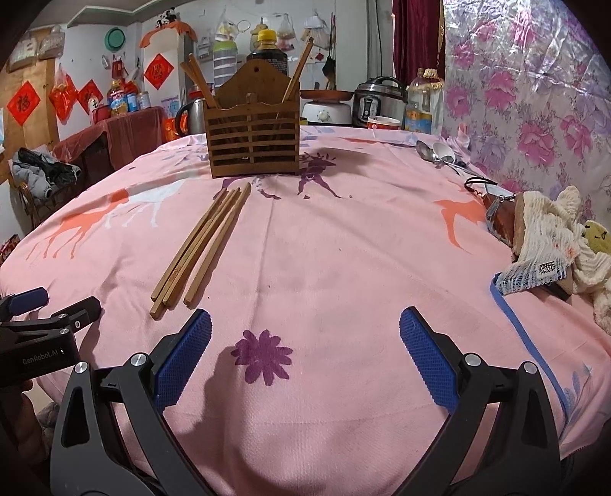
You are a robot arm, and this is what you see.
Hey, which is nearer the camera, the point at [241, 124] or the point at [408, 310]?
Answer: point at [408, 310]
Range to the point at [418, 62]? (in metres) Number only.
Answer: 0.721
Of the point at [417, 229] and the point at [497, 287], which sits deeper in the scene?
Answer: point at [417, 229]
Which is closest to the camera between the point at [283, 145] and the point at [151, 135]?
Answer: point at [283, 145]
